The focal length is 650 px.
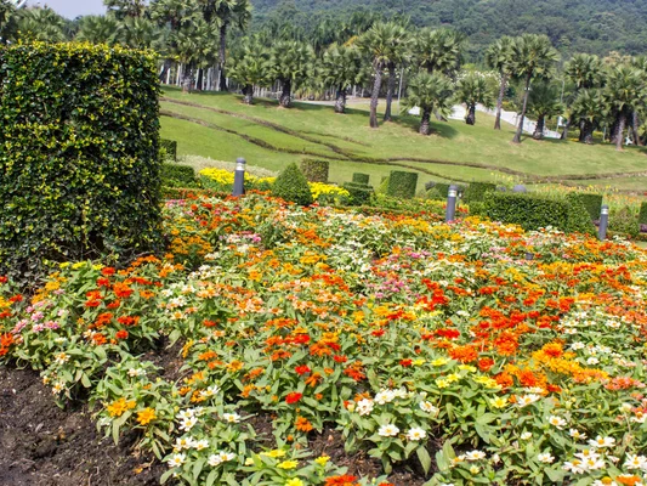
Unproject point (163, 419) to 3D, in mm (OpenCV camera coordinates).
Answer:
(-868, 957, 3515)

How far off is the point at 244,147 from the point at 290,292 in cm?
3083

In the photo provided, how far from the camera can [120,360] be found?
4.33 meters

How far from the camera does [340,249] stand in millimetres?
6708

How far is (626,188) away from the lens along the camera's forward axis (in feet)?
129

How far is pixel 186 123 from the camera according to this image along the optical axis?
3737 cm

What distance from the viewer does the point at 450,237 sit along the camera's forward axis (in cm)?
840

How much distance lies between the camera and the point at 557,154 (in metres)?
48.7

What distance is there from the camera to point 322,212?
9010mm

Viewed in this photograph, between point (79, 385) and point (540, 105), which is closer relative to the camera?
point (79, 385)

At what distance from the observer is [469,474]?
3.04m

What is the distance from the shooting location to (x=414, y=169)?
117 ft

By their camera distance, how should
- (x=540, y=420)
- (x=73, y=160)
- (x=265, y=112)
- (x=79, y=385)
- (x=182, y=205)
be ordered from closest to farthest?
(x=540, y=420)
(x=79, y=385)
(x=73, y=160)
(x=182, y=205)
(x=265, y=112)

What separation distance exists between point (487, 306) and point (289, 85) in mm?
47257

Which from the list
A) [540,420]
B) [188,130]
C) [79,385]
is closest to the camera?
[540,420]

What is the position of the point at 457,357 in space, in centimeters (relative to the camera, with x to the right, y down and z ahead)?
(72, 62, 352)

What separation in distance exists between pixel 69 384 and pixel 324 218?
515 cm

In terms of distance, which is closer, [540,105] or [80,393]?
[80,393]

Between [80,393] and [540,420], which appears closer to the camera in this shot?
[540,420]

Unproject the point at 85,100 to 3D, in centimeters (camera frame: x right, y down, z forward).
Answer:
(-197, -118, 535)

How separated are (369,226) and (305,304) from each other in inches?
155

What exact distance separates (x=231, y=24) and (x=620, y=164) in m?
36.1

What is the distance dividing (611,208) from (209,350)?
21860 millimetres
